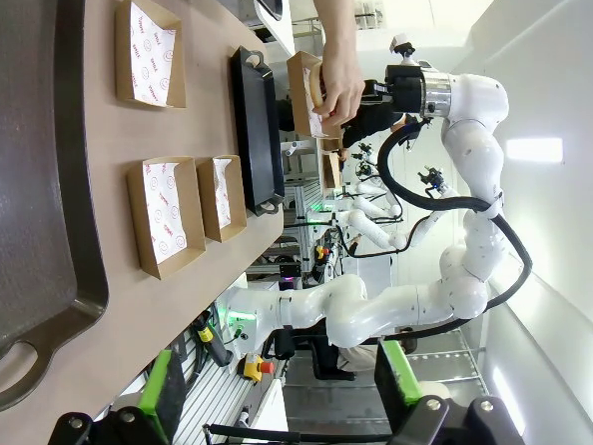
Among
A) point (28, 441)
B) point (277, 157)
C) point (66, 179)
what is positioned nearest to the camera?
point (28, 441)

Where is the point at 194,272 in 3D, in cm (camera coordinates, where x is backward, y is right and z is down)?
(-57.3, -16.7, 8.1)

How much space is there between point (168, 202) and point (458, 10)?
460.3cm

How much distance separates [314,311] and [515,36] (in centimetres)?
322.2

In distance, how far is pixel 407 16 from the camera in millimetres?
3925

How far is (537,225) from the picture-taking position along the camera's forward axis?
2.765m

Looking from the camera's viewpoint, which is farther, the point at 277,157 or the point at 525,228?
the point at 525,228

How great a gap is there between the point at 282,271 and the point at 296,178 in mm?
716

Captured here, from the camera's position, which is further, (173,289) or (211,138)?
(211,138)

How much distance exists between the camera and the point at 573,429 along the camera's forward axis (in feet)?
6.208

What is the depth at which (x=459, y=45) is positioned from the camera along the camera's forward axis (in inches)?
148.87

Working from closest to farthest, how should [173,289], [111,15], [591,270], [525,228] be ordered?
[111,15], [173,289], [591,270], [525,228]

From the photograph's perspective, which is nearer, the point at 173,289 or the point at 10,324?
the point at 10,324

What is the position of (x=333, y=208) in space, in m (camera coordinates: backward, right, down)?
(-3.026, 0.314, -0.118)

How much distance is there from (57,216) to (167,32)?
32.7cm

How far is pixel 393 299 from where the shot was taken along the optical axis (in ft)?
2.988

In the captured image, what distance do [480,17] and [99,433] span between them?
448.7 cm

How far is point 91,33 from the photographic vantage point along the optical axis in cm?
33.4

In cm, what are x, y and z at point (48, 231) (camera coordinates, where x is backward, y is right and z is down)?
(-27.7, -22.6, 0.6)

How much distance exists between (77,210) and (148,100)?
0.650 feet

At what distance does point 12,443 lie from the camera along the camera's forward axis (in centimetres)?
19.0

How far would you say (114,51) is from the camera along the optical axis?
1.223ft

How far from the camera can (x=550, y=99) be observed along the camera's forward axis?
2.300 meters
